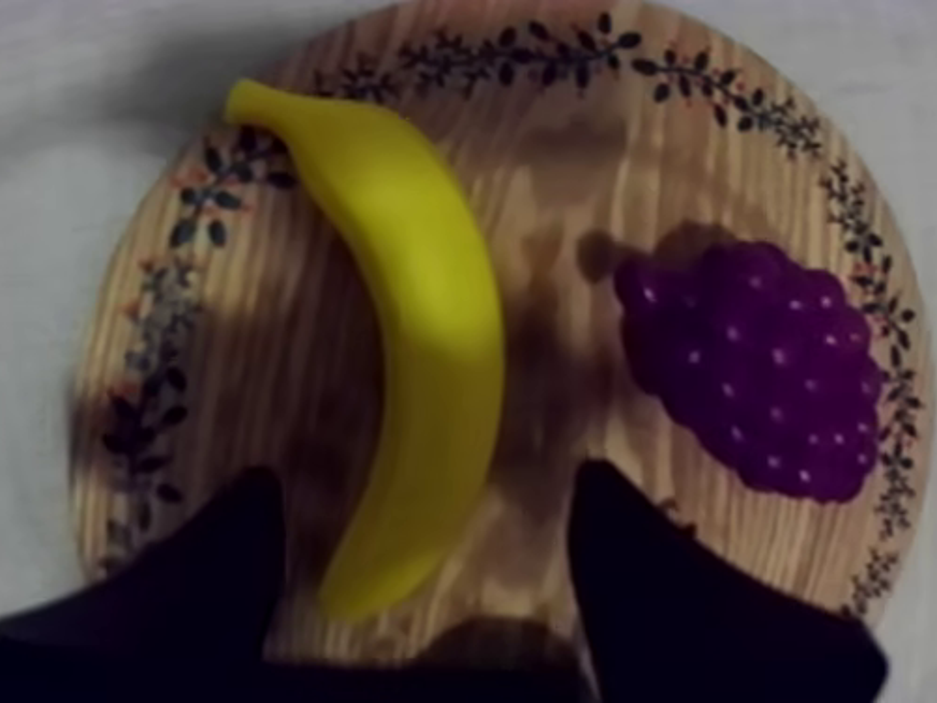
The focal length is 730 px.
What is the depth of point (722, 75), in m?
0.217
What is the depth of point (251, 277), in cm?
19.1
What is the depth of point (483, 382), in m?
0.174
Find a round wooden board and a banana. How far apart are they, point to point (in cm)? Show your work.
Round wooden board: at (182, 281), depth ≈ 18.4 cm
Banana: at (416, 356), depth ≈ 17.3 cm
Gap across the image ≈ 6.7 cm
Depth gap = 18.4 - 17.3 = 1.1 cm
Straight-line distance = √(gap across the image² + depth gap²) = √(6.7² + 1.1²) = 6.8 cm
